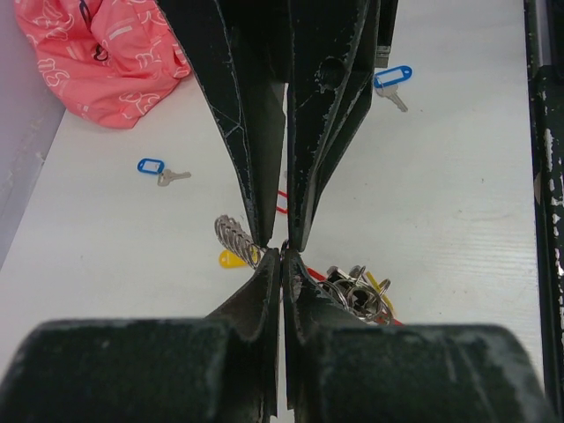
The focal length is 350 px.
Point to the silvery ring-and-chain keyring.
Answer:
[352,285]

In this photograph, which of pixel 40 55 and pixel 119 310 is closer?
pixel 119 310

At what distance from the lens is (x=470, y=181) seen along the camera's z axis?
35.3 cm

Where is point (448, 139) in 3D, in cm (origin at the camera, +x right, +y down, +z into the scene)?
(17.6, -7.8, 37.5)

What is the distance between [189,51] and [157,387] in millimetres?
100

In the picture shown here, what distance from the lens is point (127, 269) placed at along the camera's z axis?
1.472 feet

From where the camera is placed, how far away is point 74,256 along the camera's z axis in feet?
1.589

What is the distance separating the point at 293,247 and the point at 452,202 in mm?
267

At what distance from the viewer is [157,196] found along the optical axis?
47.3 cm

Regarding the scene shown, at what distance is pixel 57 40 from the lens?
1.802 ft

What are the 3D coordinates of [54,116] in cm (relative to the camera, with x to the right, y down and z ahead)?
(-41.3, -16.7, 60.2)

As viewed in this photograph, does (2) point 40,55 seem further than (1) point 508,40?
Yes

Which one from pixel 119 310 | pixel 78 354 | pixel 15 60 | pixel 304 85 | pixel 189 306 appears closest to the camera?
pixel 78 354

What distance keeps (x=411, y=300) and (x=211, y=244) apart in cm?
23.7

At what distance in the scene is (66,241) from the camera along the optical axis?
1.633 ft

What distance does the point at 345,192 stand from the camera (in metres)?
0.390

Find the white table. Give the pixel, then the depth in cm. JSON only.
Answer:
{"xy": [441, 221], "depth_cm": 34.8}

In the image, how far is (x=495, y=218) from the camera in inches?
13.15

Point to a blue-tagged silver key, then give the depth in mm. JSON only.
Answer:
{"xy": [152, 166], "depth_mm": 492}

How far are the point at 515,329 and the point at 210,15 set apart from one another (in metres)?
0.341
